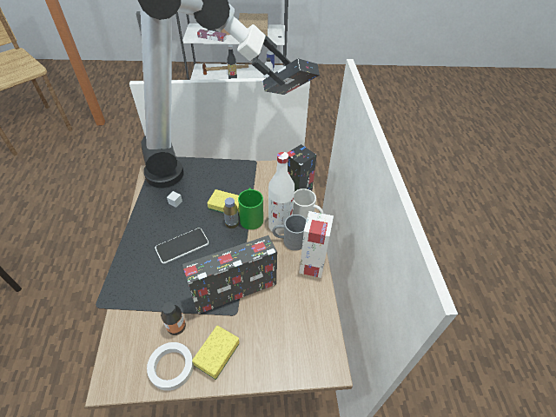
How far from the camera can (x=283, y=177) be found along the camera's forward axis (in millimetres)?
1071

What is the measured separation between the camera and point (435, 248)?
2.10 meters

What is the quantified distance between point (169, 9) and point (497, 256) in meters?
1.99

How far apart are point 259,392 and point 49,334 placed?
4.270 feet

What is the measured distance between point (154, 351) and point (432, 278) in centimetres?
68.6

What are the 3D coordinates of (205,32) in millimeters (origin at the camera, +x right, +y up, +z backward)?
(-456, 1106, -2408)

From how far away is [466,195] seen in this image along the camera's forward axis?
2370 millimetres

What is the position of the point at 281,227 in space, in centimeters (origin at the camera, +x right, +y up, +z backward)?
(0.9, -5.6, -115.6)

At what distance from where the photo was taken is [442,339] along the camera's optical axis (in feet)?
5.80

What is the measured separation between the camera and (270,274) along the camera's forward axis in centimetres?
105.2

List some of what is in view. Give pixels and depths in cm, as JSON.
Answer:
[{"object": "bottle", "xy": [281, 195], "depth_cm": 109.4}, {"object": "box", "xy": [301, 167], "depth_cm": 117.9}, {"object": "phone", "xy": [182, 246], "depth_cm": 118.3}]

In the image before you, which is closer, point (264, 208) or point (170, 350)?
point (170, 350)

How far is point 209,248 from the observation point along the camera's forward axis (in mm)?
1188

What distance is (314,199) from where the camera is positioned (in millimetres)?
1228

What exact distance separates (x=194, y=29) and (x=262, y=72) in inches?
62.28

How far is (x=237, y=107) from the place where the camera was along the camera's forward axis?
58.45 inches

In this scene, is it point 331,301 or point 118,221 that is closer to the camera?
point 331,301

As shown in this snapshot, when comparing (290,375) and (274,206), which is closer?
(290,375)
